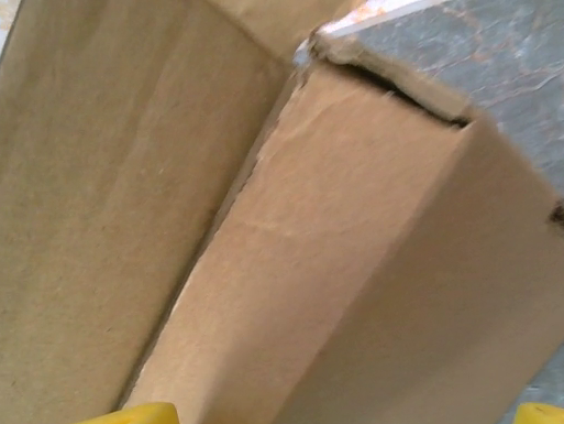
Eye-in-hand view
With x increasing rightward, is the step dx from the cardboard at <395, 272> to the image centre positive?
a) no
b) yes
a)

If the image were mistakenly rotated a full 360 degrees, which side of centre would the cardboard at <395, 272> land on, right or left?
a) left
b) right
b)

